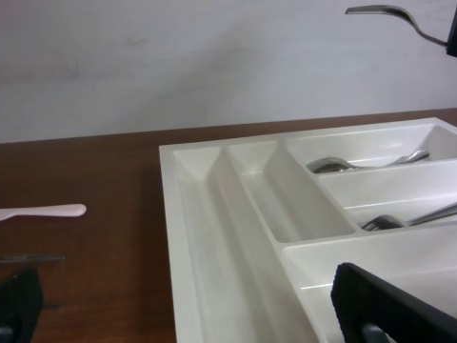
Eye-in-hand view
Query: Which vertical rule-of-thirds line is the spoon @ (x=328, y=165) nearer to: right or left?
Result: right
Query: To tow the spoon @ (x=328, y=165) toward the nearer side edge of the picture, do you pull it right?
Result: yes
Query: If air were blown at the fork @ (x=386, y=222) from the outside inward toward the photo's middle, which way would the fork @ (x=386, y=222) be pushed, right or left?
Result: left
